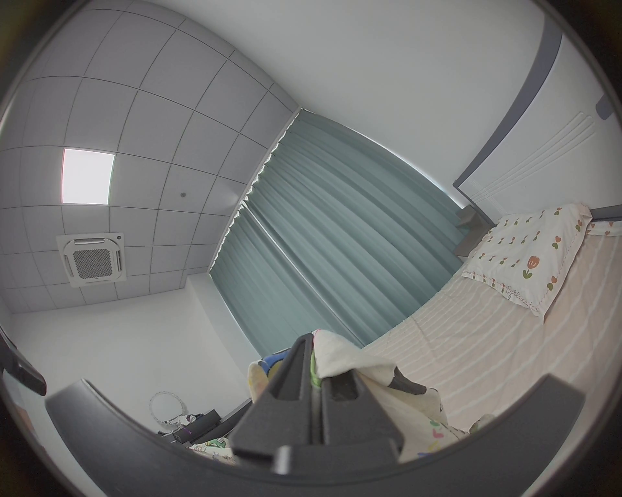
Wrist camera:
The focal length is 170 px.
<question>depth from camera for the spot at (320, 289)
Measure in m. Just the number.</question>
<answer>1.87</answer>
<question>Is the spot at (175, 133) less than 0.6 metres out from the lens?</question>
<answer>no</answer>
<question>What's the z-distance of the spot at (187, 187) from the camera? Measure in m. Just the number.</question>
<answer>1.69</answer>
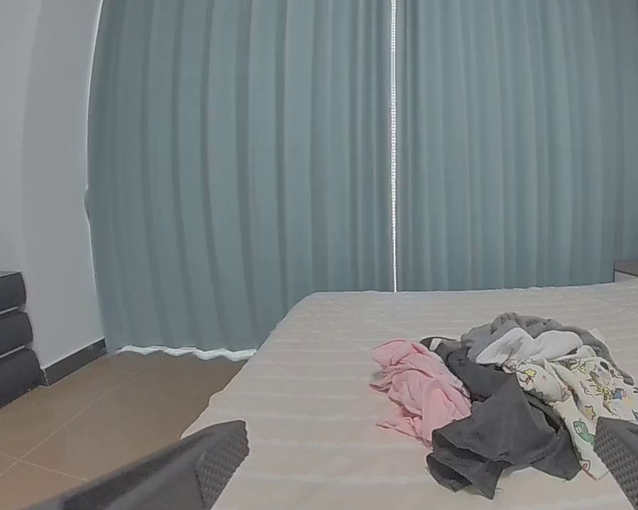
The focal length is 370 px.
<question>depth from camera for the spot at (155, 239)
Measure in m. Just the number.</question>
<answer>1.96</answer>
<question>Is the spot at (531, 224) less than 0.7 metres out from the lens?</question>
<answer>no</answer>
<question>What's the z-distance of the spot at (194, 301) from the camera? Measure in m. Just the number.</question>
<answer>1.96</answer>
